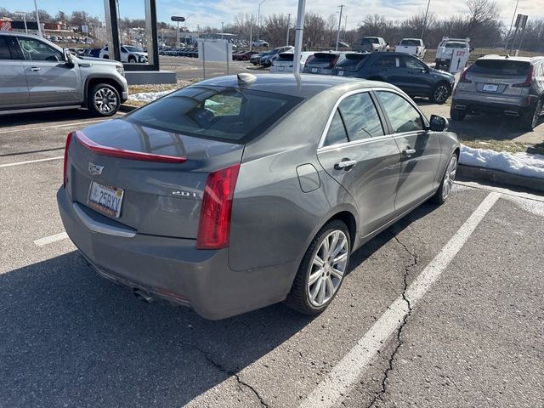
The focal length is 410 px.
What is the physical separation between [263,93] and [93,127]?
130 cm

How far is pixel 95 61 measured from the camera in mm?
9875

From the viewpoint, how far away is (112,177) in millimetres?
2412

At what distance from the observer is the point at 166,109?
128 inches

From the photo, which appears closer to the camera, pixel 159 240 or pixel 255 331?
pixel 159 240

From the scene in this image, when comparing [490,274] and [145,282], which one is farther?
[490,274]

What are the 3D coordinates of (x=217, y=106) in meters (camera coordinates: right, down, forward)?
(-0.42, -0.75, 3.19)

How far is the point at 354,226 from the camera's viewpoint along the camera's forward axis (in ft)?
10.5

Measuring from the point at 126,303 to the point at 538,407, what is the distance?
2696 mm

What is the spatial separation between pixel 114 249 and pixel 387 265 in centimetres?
243

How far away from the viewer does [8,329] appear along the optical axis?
2699mm

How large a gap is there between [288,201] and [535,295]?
2.42 m

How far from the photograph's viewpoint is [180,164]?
2268mm

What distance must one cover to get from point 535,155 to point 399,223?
4344mm

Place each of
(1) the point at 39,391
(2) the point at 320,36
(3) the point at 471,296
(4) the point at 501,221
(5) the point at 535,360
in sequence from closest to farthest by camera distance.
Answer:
(1) the point at 39,391 → (5) the point at 535,360 → (3) the point at 471,296 → (4) the point at 501,221 → (2) the point at 320,36

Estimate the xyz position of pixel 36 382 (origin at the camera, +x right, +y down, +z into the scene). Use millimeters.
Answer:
(-1303, 992, 2299)

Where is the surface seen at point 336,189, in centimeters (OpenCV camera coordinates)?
(44, -10, 285)

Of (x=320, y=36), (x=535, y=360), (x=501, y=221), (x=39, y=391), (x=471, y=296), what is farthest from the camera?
(x=320, y=36)

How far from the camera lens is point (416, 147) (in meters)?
4.07

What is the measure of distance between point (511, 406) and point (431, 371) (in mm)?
439

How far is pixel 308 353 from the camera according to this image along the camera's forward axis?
105 inches

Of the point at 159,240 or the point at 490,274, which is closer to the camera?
the point at 159,240

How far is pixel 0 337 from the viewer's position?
263 cm
